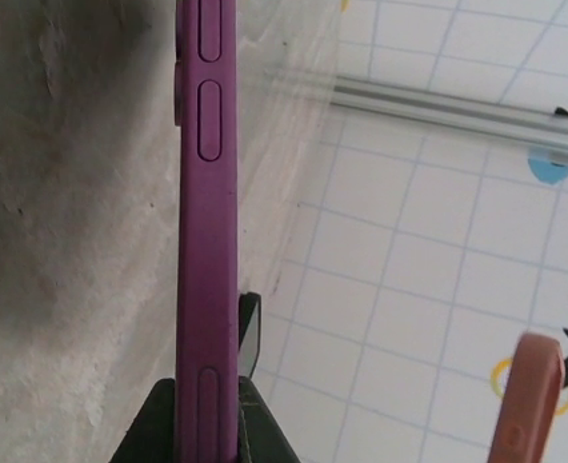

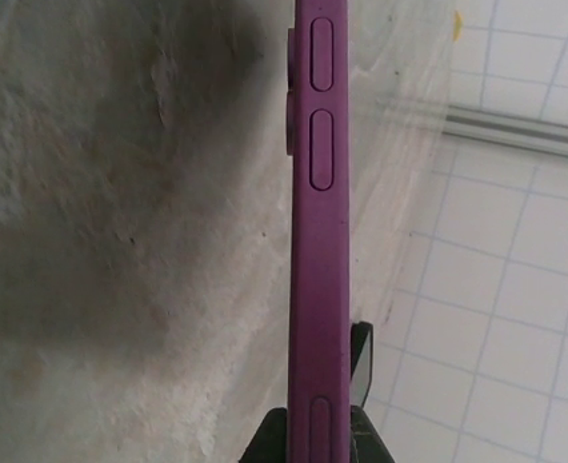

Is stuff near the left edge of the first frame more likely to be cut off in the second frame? No
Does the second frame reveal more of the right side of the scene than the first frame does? No
